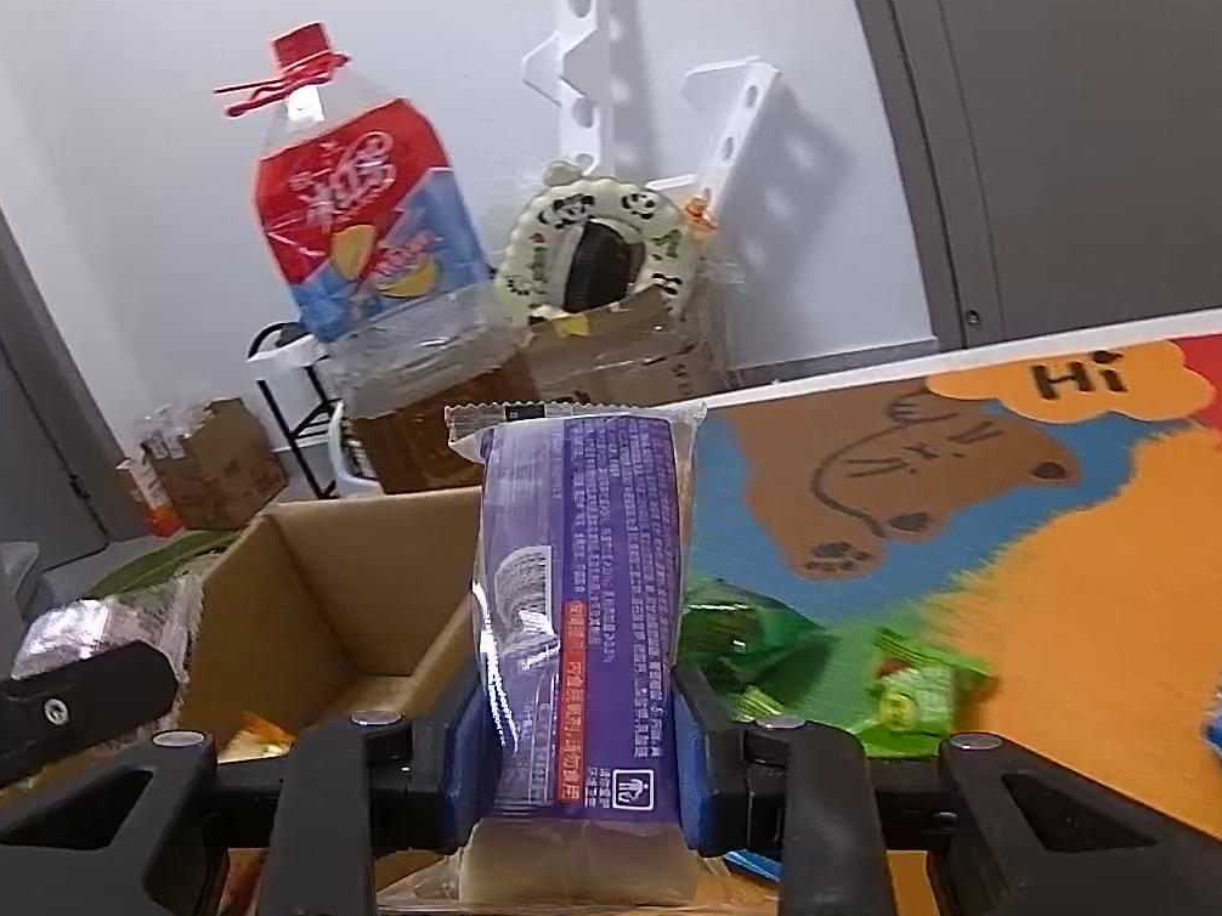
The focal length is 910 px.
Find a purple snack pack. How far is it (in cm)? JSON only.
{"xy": [575, 584], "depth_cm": 14.4}
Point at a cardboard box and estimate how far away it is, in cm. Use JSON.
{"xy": [224, 475], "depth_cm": 245.6}
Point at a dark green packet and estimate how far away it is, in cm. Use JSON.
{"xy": [736, 634], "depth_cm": 32.1}
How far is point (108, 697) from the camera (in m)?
0.156
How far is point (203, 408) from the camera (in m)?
2.533
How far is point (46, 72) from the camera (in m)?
2.119
